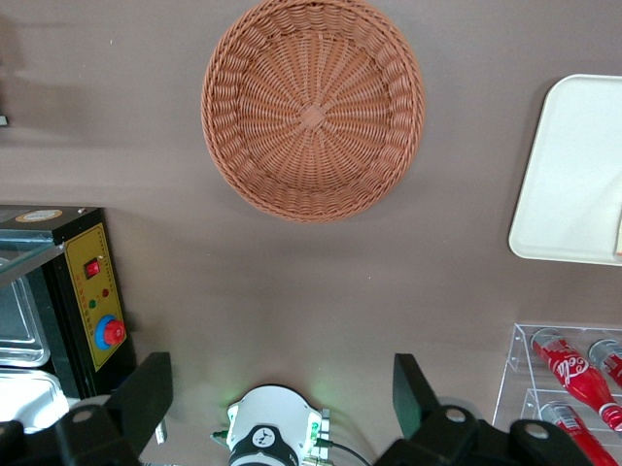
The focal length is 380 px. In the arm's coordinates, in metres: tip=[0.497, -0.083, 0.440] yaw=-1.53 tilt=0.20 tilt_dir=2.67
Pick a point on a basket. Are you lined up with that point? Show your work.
Basket: pixel (314, 107)
Going straight down, the gripper lands at: (331, 177)
Gap right in the image ≈ -0.025 m
Gap up in the image ≈ 0.099 m
Image right, in the arm's axes = (cos(yaw), sin(yaw)) = (cos(-1.53), sin(-1.53)) = (0.041, -0.999)
Image up, in the arm's axes = (-sin(yaw), cos(yaw)) = (0.999, 0.041)
Move = gap right * image right + gap up * image up = -0.025 * (0.041, -0.999) + 0.099 * (0.999, 0.041) = (0.098, 0.029) m
Target = tip + move = (0.497, -0.083) + (0.098, 0.029) = (0.595, -0.054) m
Distance to move = sqrt(0.098^2 + 0.029^2) = 0.102 m
Lined up (within 0.02 m)? 0.102 >= 0.02, so no
